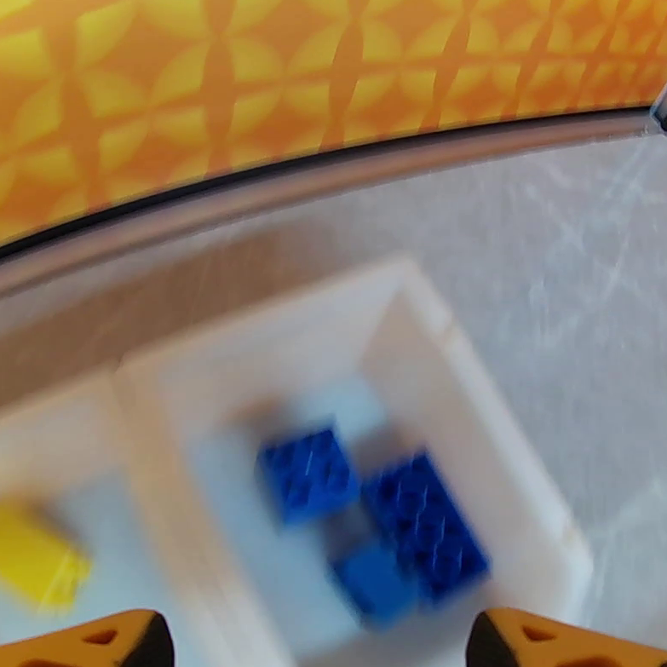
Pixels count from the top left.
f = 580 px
**Which direction word would mislead someone about where the yellow lego at (22,556) is relative to the dark blue square lego at (310,477), right or left?**
right

**If I flick the yellow lego at (22,556) sideways toward whichever left-or-right border of the image is farthest, does it go left or right?**
right

